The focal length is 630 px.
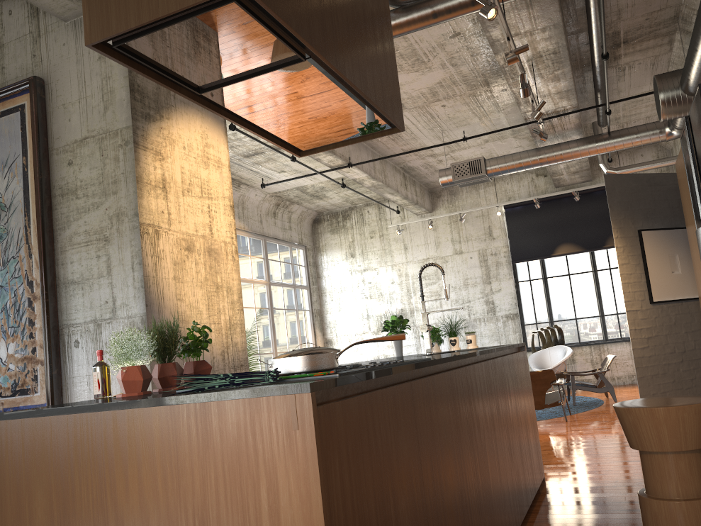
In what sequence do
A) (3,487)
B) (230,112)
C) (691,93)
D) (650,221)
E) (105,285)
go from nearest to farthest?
(3,487), (230,112), (105,285), (650,221), (691,93)

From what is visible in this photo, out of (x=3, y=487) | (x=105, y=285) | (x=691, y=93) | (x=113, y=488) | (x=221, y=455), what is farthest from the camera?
(x=691, y=93)

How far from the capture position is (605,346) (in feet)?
46.3

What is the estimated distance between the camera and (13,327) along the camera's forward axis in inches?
227

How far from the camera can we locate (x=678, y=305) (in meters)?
7.57

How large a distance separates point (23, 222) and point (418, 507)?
4957mm

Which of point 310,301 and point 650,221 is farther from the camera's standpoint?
point 310,301

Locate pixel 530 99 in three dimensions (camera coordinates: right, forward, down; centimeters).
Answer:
(194, 685, -176)

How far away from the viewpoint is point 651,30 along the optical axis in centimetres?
873

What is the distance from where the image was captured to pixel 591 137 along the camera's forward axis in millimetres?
10639

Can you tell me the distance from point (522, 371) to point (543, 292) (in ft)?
33.0

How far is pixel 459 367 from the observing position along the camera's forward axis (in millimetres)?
3501

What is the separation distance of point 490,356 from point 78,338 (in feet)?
11.7

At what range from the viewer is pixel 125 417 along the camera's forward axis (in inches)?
76.9

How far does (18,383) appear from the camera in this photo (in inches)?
224

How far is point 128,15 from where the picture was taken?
2.17 meters

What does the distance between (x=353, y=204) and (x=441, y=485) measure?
14.3 m

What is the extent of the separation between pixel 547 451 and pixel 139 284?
478 centimetres

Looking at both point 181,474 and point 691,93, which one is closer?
point 181,474

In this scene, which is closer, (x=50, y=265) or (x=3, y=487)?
(x=3, y=487)

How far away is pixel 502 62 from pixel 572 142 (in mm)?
3545

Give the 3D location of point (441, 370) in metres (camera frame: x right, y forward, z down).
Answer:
(0.46, 3.14, 0.54)

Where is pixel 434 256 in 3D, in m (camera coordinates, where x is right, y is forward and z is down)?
(2.11, 15.88, -0.17)
